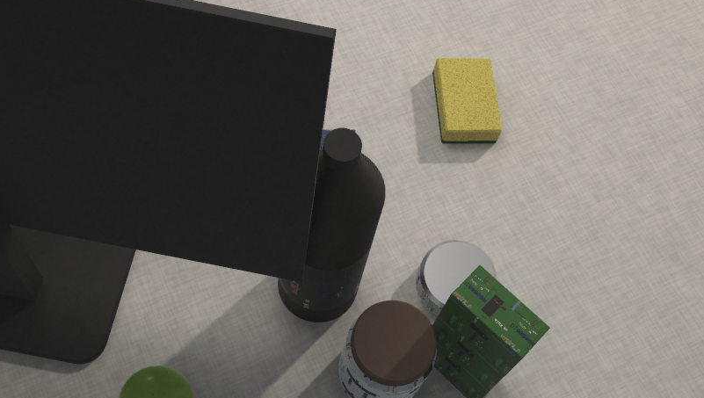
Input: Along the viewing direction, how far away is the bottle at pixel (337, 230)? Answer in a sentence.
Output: It's 713 millimeters away.
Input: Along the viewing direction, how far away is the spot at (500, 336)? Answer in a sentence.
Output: It's 746 millimeters away.
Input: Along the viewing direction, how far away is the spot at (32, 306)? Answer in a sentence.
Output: It's 892 millimeters away.
